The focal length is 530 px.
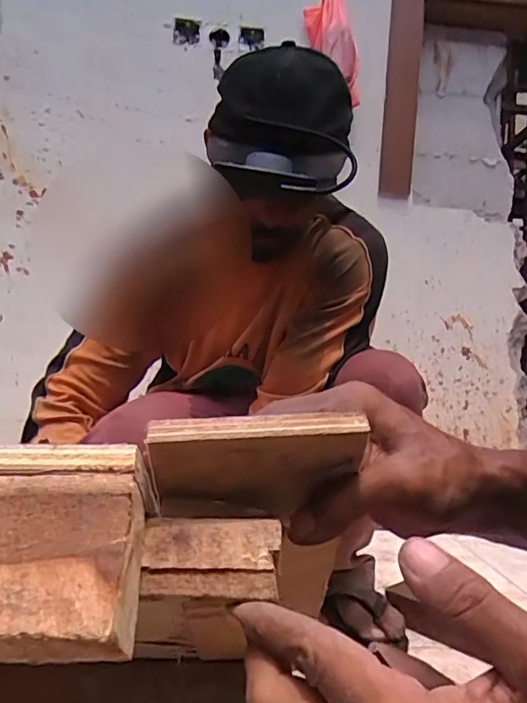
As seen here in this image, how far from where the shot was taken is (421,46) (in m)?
1.693

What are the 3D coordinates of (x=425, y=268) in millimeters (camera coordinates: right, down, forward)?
(505, -259, 1641)

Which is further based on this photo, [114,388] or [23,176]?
[23,176]

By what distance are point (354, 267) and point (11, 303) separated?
1.238 m

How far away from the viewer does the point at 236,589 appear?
21.4cm

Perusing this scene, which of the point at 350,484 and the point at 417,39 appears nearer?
the point at 350,484

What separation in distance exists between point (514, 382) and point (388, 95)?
3.216ft

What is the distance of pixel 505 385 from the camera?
165.8cm

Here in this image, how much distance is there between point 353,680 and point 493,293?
5.535 feet

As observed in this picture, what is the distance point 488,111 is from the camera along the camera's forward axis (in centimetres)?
179.1

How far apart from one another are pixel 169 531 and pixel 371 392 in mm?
119

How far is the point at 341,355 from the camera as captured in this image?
0.707m

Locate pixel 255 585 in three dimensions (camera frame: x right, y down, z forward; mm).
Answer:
(-3, 96, 215)

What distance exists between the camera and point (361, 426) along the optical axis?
227 mm

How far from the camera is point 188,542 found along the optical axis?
0.737 ft

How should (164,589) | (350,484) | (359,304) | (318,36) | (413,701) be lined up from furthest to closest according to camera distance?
(318,36), (359,304), (350,484), (164,589), (413,701)

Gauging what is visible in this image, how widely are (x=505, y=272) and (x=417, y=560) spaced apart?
66.36 inches

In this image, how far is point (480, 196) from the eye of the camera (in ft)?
5.543

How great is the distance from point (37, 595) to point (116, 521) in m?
0.034

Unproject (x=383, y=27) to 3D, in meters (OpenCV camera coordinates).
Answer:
(0.367, -0.990, 1.608)

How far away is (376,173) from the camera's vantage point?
160.0cm

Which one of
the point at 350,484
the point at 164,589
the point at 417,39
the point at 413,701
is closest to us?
the point at 413,701

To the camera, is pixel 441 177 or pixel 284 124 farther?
pixel 441 177
